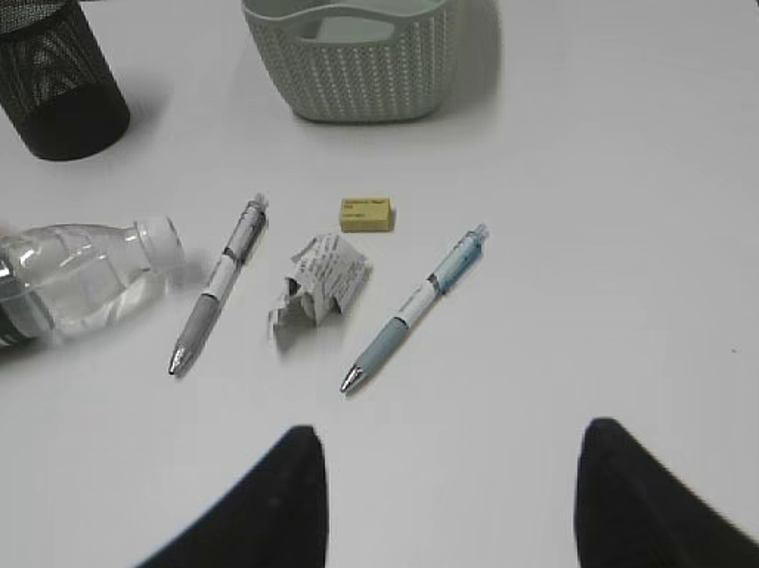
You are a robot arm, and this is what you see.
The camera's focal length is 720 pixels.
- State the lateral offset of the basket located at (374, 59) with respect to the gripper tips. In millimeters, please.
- The sideways correction needed to align the end effector with the basket located at (374, 59) is 44 mm left.
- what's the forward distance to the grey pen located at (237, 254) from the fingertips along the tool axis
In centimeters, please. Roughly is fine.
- The approach depth from the fingertips to the grey pen located at (237, 254) is about 34 cm.
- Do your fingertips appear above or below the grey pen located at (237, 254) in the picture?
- In the picture, the fingertips are below the grey pen located at (237, 254).
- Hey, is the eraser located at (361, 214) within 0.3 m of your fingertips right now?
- No.
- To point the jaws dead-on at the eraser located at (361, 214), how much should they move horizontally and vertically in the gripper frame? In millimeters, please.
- The in-plane displacement from the gripper axis to the eraser located at (361, 214) amounts to 53 mm left and 54 mm down.
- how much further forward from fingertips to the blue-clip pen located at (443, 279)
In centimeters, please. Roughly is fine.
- The approach depth from the fingertips to the blue-clip pen located at (443, 279) is about 31 cm.
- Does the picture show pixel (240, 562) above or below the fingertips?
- Pixel (240, 562) appears below the fingertips in the picture.
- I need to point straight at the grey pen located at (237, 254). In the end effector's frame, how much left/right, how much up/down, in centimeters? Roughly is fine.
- In the end effector's frame, pointing the fingers straight at the grey pen located at (237, 254) calls for a shift of 13 cm left and 7 cm down.
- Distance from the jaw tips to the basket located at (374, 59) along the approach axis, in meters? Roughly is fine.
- Projected onto the approach axis, the distance from the fingertips to the basket located at (374, 59) comes to 0.41 m.
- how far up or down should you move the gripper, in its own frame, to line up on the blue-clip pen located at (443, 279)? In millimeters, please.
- The up/down offset of the blue-clip pen located at (443, 279) from the tool axis, in gripper coordinates, is 81 mm down.
